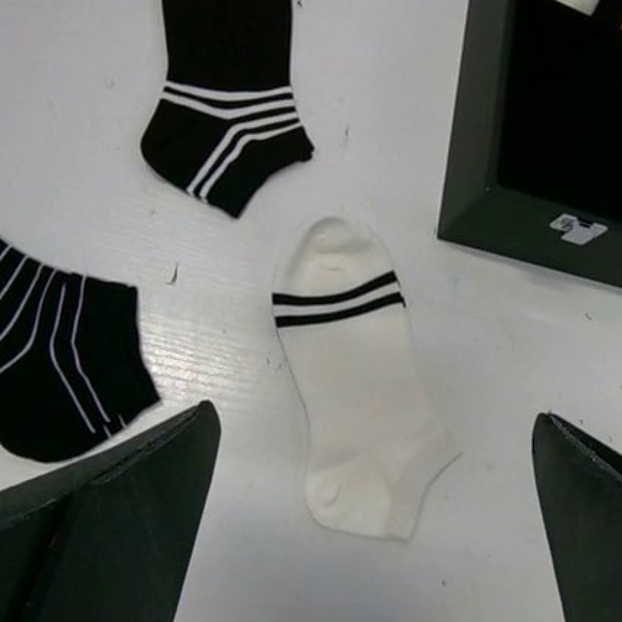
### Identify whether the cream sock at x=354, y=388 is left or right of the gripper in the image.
left

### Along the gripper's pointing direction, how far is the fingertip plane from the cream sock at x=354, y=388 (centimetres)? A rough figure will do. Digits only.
12

